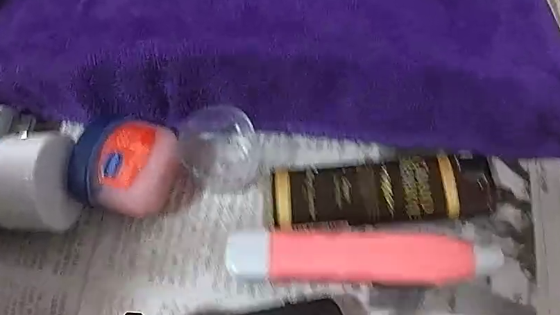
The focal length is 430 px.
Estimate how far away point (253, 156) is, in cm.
15.6
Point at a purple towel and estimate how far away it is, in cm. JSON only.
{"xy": [247, 14], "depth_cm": 18.1}
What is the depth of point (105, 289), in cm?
14.3
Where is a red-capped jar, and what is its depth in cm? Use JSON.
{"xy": [128, 166], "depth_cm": 14.0}
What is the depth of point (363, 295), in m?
0.13
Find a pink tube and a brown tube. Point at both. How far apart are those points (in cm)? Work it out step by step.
Pink tube: pixel (357, 259), depth ≈ 12.5 cm
Brown tube: pixel (378, 191), depth ≈ 13.3 cm
Offset in the image plane ≈ 2.3 cm
Depth offset = 13.3 - 12.5 = 0.8 cm
Straight-line distance = √(offset in the image plane² + depth offset²) = √(2.3² + 0.8²) = 2.4 cm
